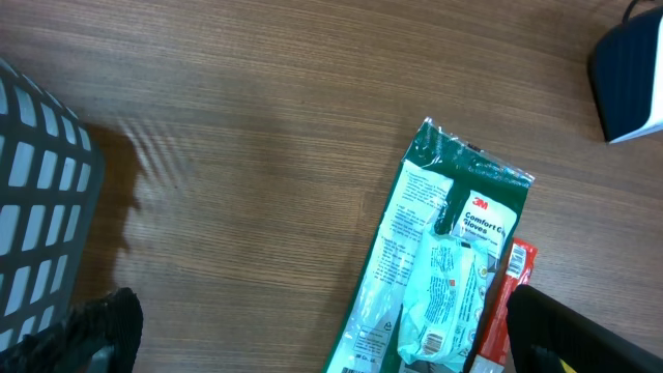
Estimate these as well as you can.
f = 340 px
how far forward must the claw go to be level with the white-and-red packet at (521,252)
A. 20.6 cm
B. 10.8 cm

A

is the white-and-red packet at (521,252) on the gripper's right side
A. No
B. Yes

B

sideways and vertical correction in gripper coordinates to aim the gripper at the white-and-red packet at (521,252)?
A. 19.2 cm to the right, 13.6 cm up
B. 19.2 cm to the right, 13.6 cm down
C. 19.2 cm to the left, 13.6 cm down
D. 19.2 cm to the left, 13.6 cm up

B

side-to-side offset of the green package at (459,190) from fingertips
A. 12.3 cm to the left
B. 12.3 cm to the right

B

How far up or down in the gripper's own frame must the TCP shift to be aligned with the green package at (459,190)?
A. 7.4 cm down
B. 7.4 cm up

A

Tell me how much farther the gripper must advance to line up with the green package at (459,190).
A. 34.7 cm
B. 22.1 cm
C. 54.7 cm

B

